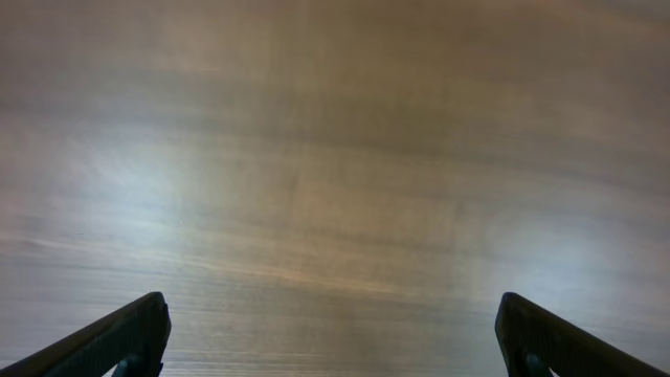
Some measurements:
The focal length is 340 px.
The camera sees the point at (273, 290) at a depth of 29.0 centimetres.
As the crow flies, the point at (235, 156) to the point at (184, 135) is 4.6 centimetres.
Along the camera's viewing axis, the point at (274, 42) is 31.9 centimetres out.
